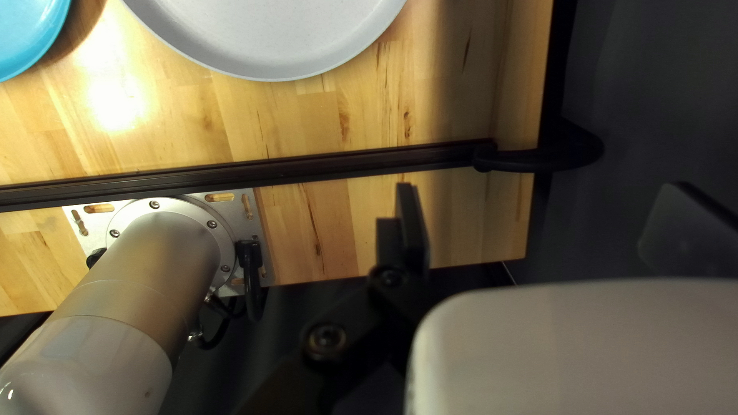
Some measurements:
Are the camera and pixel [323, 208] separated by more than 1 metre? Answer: no
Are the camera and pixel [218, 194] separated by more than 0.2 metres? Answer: yes
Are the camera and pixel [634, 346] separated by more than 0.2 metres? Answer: no
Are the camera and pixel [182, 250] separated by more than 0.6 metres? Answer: no
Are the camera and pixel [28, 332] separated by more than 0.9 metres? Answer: no
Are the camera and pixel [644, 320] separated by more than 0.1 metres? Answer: no
